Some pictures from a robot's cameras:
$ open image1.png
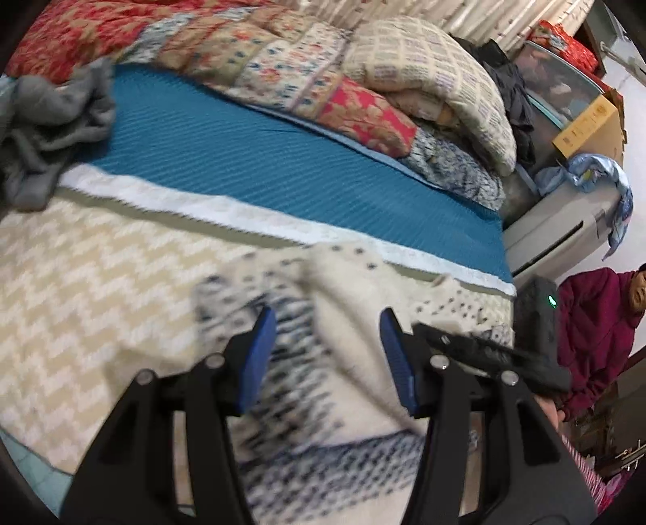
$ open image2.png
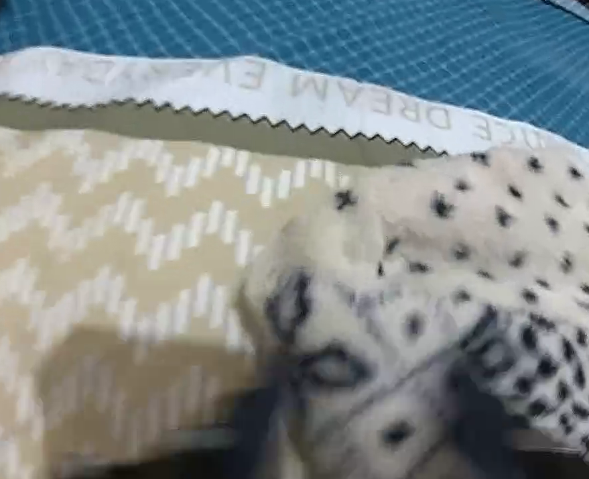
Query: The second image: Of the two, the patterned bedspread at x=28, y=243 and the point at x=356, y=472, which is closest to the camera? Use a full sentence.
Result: The patterned bedspread at x=28, y=243 and the point at x=356, y=472 differ in depth, and the closer of them is the point at x=356, y=472.
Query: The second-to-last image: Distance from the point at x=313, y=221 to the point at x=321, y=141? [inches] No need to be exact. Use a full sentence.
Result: The vector from the point at x=321, y=141 to the point at x=313, y=221 has a length of 9 inches.
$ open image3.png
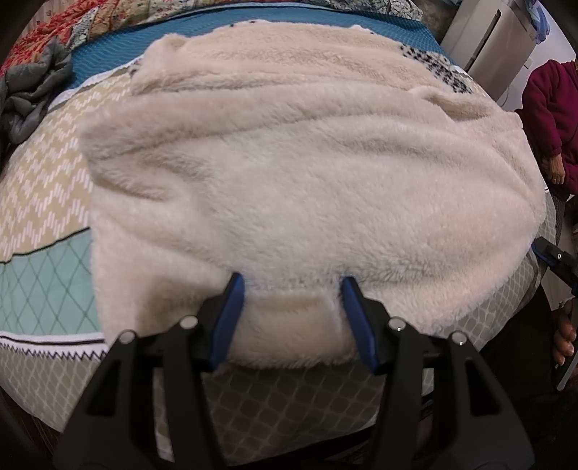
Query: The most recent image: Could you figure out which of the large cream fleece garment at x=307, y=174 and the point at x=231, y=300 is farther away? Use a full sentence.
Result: Measured from the camera, the farther of the large cream fleece garment at x=307, y=174 and the point at x=231, y=300 is the large cream fleece garment at x=307, y=174.
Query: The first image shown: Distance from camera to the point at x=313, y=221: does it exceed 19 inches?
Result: no
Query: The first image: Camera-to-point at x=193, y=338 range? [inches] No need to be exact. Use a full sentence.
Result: Relative to the camera, the point at x=193, y=338 sits at a depth of 7 inches.
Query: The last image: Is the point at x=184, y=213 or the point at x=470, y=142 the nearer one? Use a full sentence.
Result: Looking at the point at x=184, y=213 and the point at x=470, y=142, what sits nearer the lens is the point at x=184, y=213.
